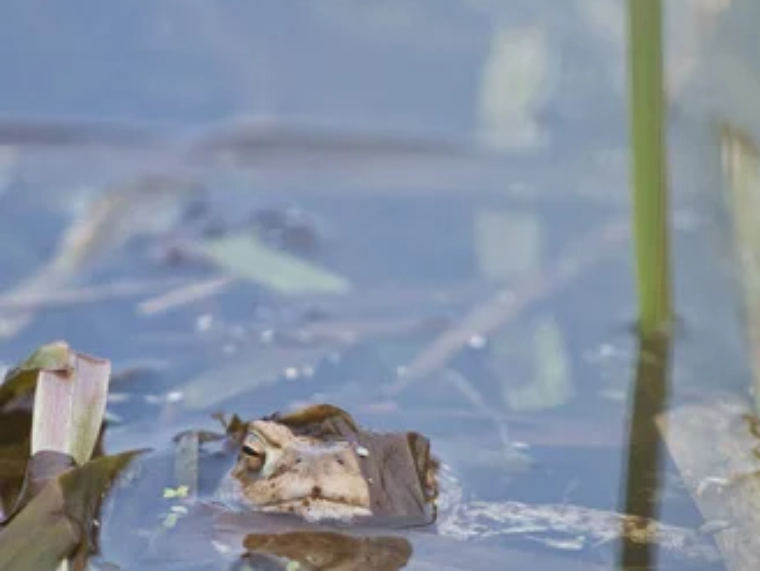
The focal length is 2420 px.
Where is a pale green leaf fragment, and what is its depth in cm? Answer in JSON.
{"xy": [271, 267], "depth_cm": 55.1}
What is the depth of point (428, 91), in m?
0.648
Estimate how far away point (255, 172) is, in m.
0.611
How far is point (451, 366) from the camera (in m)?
0.504
